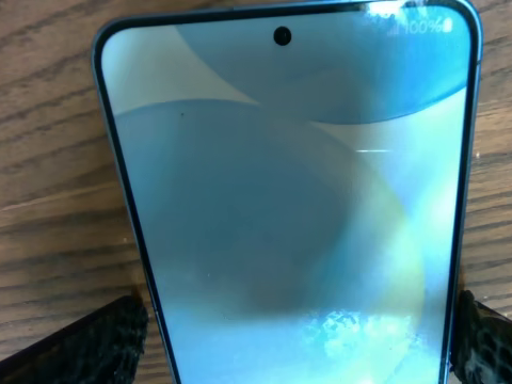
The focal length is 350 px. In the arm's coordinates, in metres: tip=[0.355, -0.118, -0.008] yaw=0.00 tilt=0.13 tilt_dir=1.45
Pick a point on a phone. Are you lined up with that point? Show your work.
Phone: pixel (288, 110)
Spot straight below the gripper: (299, 315)
Error right in the picture ≈ -0.003 m
Error up in the picture ≈ 0.056 m
Picture right, in the arm's axes = (cos(yaw), sin(yaw)) = (cos(0.00), sin(0.00)) = (1.000, 0.000)
Picture up, in the arm's axes = (-sin(yaw), cos(yaw)) = (0.000, 1.000)
Move = error right × picture right + error up × picture up = -0.003 × (1.000, 0.000) + 0.056 × (0.000, 1.000) = (-0.003, 0.056) m
Goal = tip + move = (0.355, -0.118) + (-0.003, 0.056) = (0.352, -0.062) m
Length of the move = √((-0.003)² + 0.056²) = 0.056 m
Lined up (within 0.02 m)? 0.056 ≥ 0.02, so no
